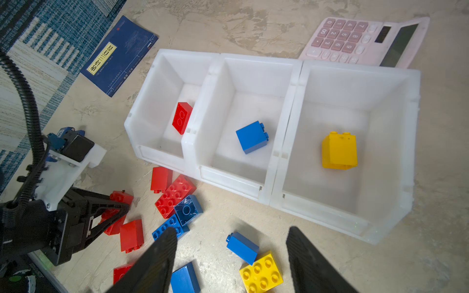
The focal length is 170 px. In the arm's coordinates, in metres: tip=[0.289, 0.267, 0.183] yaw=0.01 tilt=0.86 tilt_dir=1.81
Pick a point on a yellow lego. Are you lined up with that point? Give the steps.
Yellow lego: pixel (339, 144)
Going straight down, the gripper lands at: (258, 221)
Error right in the image ≈ 0.115 m
Error up in the image ≈ 0.089 m
Image right, in the arm's axes = (cos(yaw), sin(yaw)) = (cos(0.01), sin(0.01)) = (1.000, 0.010)
Image up, in the arm's axes = (-sin(yaw), cos(yaw)) = (-0.010, 1.000)
Move = error right × image right + error up × image up = 0.115 × (1.000, 0.010) + 0.089 × (-0.010, 1.000) = (0.114, 0.090) m
Target = tip + move = (0.289, 0.267) + (0.114, 0.090) = (0.403, 0.357) m
Length of the move = √(0.114² + 0.090²) = 0.145 m
Lined up (within 0.02 m)? 0.145 ≥ 0.02, so no
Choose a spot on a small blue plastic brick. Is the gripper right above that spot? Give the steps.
Small blue plastic brick: pixel (240, 245)
Going straight down, the gripper lands at: (258, 221)
Error right in the image ≈ -0.022 m
Error up in the image ≈ -0.027 m
Image right, in the arm's axes = (cos(yaw), sin(yaw)) = (cos(0.01), sin(0.01)) = (1.000, 0.010)
Image up, in the arm's axes = (-sin(yaw), cos(yaw)) = (-0.010, 1.000)
Move = error right × image right + error up × image up = -0.022 × (1.000, 0.010) + (-0.027) × (-0.010, 1.000) = (-0.022, -0.027) m
Target = tip + move = (0.289, 0.267) + (-0.022, -0.027) = (0.267, 0.240) m
Length of the move = √((-0.022)² + (-0.027)²) = 0.035 m
Lined up (within 0.02 m)? 0.035 ≥ 0.02, so no
